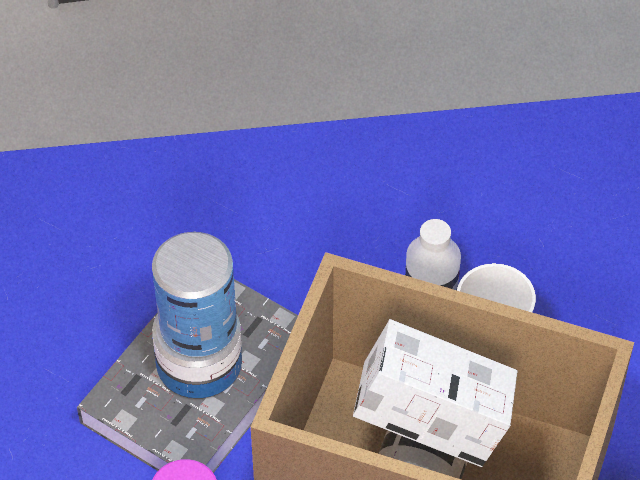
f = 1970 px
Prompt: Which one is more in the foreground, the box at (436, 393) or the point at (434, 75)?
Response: The box at (436, 393)

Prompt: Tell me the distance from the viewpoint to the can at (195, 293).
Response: About 1.78 metres

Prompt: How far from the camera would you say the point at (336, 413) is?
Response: About 1.95 metres

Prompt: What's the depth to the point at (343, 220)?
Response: About 2.09 metres

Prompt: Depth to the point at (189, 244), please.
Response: About 1.81 metres

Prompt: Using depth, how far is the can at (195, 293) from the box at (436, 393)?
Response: About 0.24 metres

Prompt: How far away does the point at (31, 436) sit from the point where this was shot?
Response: About 1.94 metres

